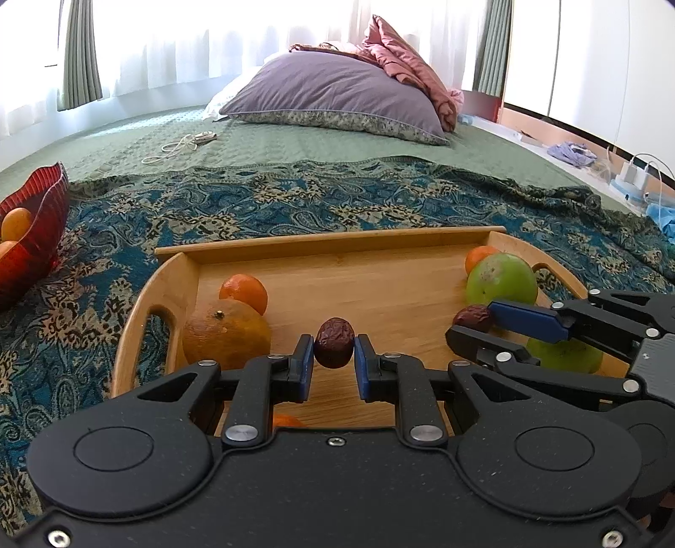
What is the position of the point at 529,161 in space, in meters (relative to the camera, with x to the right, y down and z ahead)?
(0.567, -0.307, 0.761)

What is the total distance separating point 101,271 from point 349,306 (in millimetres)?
237

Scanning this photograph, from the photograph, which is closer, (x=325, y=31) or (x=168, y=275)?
(x=168, y=275)

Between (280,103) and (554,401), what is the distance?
0.93 m

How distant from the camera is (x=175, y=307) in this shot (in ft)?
0.67

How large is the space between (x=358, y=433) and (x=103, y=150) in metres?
1.02

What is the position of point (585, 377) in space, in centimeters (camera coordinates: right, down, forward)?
(9.6, 4.3, 8.7)

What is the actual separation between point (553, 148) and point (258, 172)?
1.11 metres

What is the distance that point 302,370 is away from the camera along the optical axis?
0.10m

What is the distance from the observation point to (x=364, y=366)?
107mm

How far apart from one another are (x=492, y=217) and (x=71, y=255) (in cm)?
53.8

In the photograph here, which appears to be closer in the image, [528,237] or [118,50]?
[528,237]

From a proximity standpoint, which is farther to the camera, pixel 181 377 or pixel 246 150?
pixel 246 150

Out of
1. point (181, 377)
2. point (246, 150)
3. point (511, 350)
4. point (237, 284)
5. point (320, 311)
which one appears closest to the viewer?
point (181, 377)

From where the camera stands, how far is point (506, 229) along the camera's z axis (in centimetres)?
33.6

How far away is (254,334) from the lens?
0.528 feet

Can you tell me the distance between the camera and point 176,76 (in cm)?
117.9

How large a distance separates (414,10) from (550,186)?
1.29 metres

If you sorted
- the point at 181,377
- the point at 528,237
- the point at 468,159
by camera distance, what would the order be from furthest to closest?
the point at 468,159 > the point at 528,237 > the point at 181,377

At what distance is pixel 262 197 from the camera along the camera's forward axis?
40.2cm

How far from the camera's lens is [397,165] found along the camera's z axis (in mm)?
560

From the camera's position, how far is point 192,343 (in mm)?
151

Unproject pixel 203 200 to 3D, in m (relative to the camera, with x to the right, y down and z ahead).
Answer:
(-0.175, -0.086, 0.383)
